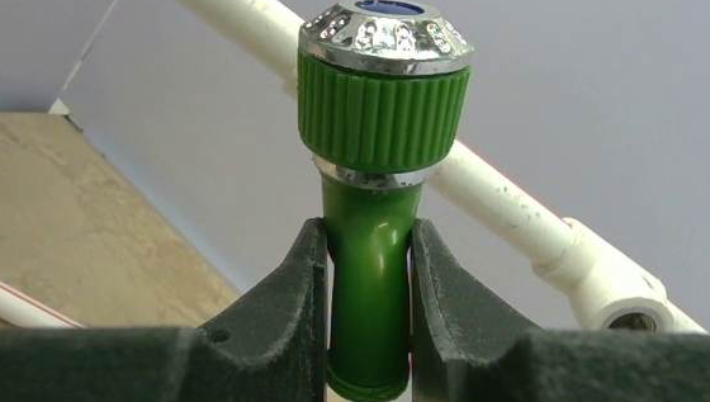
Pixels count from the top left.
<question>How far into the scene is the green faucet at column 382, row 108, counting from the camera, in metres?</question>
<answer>0.110m</answer>
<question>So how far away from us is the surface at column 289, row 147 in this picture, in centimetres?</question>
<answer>72.1cm</answer>
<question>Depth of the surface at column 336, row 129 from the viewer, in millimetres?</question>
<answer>116mm</answer>
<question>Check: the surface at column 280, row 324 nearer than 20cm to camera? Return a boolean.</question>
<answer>true</answer>
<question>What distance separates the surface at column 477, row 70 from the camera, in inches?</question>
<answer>24.5in</answer>
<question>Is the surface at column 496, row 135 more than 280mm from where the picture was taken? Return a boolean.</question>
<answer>true</answer>
